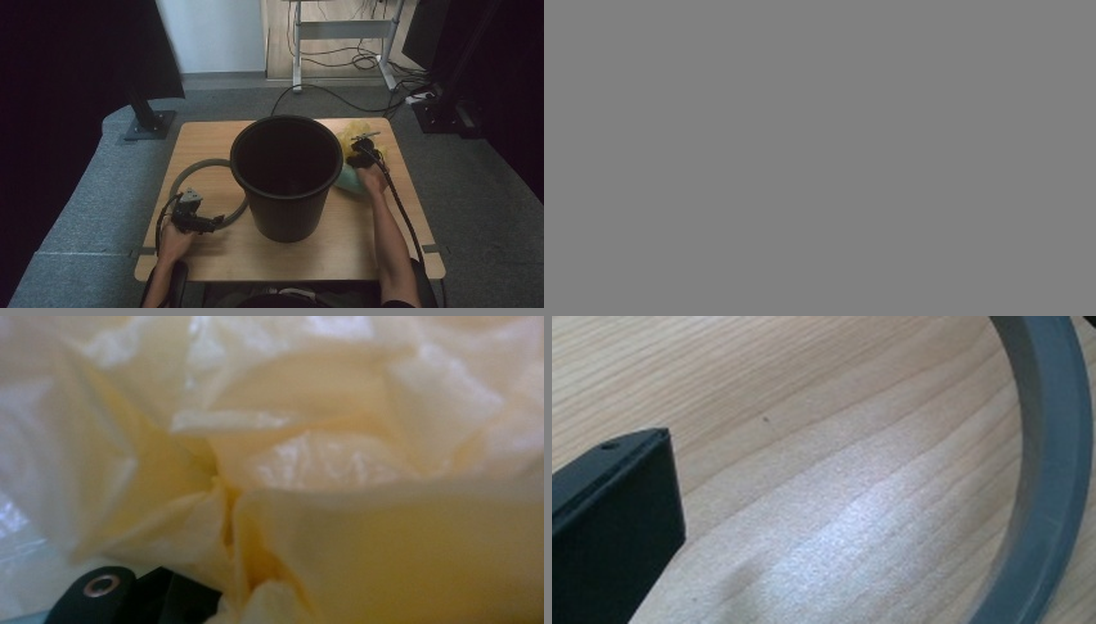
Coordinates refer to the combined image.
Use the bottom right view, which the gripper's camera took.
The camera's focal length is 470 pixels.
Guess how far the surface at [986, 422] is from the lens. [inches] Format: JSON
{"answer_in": 5.8}

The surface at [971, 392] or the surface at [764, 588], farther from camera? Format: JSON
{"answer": "surface at [971, 392]"}

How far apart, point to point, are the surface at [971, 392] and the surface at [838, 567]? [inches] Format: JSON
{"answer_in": 2.9}

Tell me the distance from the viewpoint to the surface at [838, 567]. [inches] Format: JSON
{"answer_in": 5.1}

